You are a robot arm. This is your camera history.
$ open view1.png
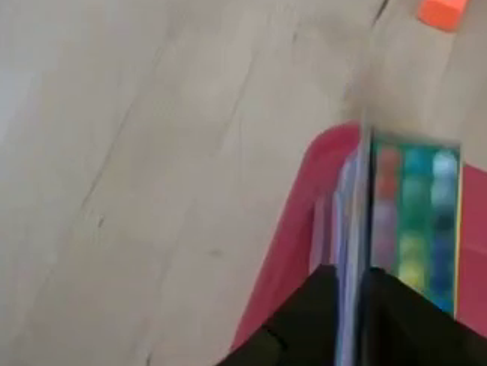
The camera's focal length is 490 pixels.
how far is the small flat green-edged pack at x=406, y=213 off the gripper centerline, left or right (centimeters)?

right 1.8 centimetres

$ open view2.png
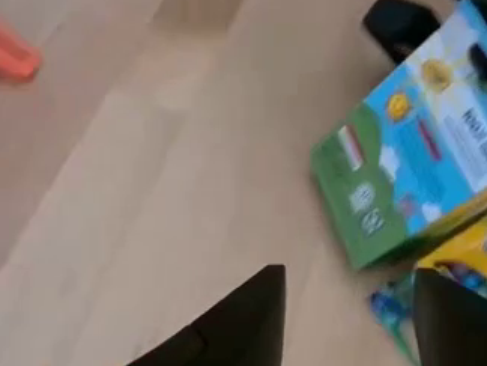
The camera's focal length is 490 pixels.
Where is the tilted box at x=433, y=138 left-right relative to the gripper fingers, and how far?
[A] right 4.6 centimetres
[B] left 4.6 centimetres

[A] right 4.6 centimetres

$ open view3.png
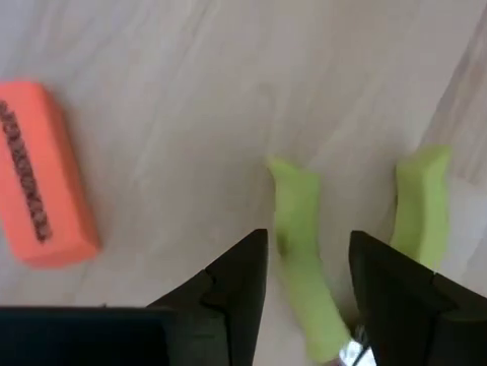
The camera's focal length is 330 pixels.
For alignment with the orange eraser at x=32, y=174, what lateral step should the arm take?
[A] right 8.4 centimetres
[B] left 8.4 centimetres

[B] left 8.4 centimetres

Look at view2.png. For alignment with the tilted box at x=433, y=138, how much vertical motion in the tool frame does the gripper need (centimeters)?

up 1.0 centimetres

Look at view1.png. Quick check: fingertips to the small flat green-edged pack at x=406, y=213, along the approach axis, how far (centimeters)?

2.5 centimetres

